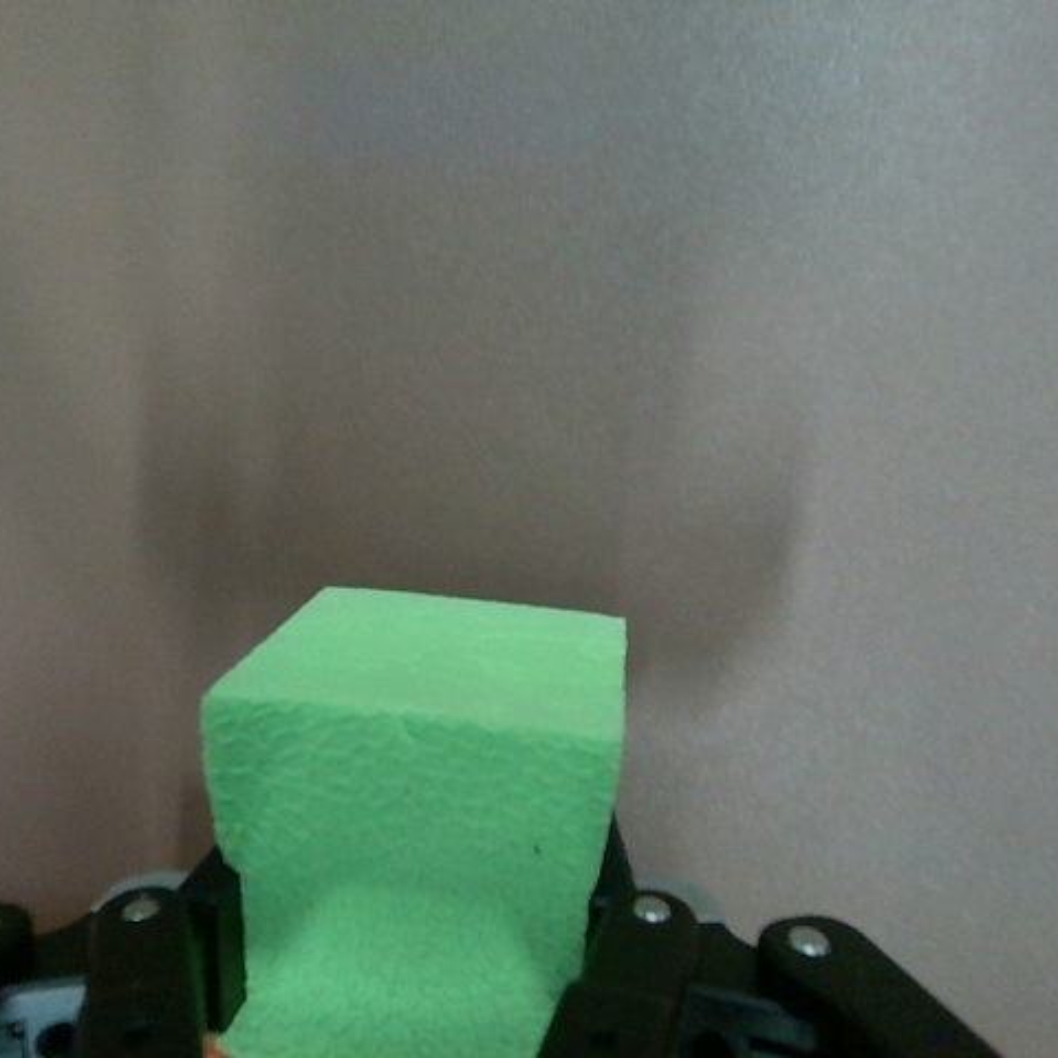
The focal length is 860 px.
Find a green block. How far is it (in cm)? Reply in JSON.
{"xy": [413, 750], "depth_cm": 11.3}
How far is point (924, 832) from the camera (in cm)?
18.1
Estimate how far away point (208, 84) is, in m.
0.188
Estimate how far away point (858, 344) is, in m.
0.173
